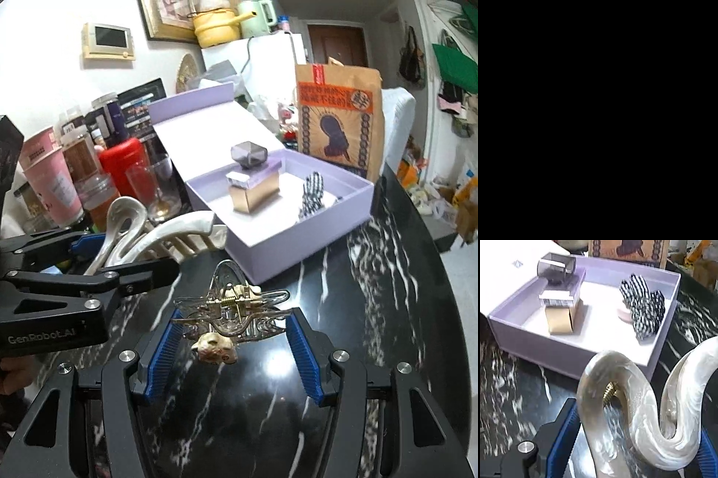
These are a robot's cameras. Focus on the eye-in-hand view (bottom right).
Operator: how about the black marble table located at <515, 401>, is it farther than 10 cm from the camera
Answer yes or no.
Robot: Yes
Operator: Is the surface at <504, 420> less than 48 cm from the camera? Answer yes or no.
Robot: Yes
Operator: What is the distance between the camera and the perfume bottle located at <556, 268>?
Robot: 28.3 cm
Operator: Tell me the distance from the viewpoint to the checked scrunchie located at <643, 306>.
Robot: 29.6 cm
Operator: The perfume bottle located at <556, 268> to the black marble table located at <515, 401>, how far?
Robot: 18.1 cm
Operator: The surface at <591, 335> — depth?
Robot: 32.5 cm
